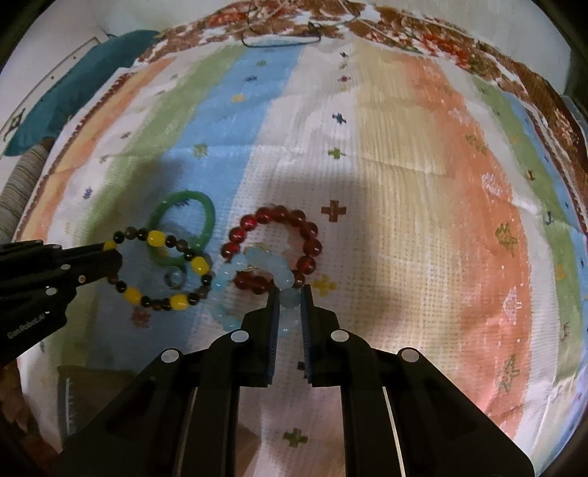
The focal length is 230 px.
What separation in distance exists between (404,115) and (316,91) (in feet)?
0.380

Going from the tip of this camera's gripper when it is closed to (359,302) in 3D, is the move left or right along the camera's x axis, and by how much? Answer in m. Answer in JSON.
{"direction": "right", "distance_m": 0.044}

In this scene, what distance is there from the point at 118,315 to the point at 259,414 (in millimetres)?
147

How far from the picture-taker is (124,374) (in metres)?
0.128

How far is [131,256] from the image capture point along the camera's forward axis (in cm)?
17.4

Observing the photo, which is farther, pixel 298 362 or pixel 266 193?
pixel 266 193

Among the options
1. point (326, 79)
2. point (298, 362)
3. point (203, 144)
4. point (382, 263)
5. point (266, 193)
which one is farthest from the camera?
point (326, 79)

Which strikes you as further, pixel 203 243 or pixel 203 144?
pixel 203 144

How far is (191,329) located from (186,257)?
5.7 centimetres

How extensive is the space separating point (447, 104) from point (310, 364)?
387 mm

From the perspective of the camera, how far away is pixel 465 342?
0.408 ft

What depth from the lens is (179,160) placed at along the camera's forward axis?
0.711 ft

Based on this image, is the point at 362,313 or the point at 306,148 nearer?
the point at 362,313

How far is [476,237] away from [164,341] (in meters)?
0.280

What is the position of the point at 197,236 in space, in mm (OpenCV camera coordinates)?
(-80, -3, 177)

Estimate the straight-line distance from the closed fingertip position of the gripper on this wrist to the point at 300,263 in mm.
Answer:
35

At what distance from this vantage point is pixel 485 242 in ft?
0.505

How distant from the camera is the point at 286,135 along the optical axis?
0.695 ft

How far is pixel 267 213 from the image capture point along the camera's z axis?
0.564ft

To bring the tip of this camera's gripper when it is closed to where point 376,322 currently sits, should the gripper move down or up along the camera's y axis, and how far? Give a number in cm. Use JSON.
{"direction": "down", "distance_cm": 2.0}

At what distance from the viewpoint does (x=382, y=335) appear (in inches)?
5.30

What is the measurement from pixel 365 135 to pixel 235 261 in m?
0.175

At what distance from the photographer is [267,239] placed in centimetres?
16.9

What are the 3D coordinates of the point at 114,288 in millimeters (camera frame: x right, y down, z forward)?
(-168, 46, 160)

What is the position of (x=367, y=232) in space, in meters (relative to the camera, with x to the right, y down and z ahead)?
(0.056, -0.005, 0.165)

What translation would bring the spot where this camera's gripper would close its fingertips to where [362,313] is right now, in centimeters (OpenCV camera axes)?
(4.5, 1.3, 1.3)

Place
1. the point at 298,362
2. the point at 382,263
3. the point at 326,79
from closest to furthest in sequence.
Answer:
the point at 298,362, the point at 382,263, the point at 326,79
